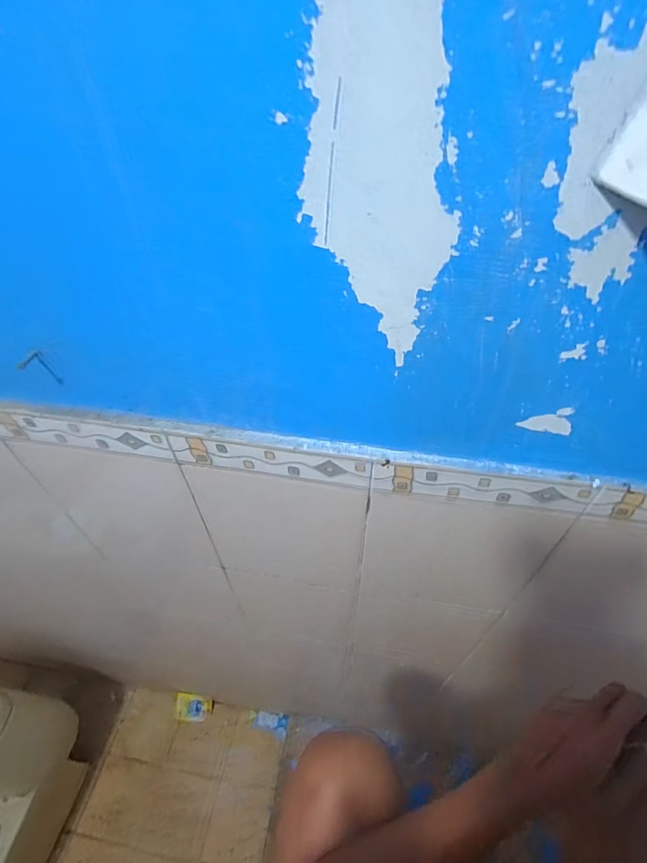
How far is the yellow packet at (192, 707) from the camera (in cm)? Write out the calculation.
Endpoints: (175, 706), (214, 706)
Actual size ≈ 13.7 cm
Size in pixels = 214 − 175 = 39 px
Focal length ≈ 420 px
Depth = focal length × actual size / size in pixels = 420 × 13.7 / 39 = 147.5 cm
